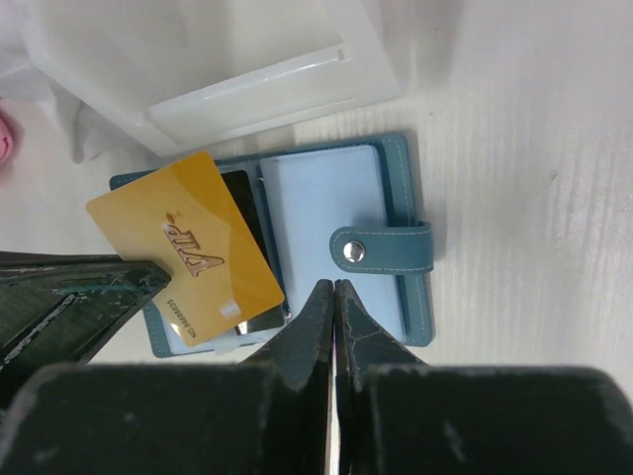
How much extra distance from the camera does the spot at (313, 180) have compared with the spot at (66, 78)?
1.5 inches
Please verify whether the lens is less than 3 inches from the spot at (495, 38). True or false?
false
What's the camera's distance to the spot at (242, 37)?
8.1 inches
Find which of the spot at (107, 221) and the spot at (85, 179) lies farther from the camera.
the spot at (85, 179)
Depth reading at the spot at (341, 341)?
3.6 inches
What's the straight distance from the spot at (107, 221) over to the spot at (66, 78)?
2.3 inches
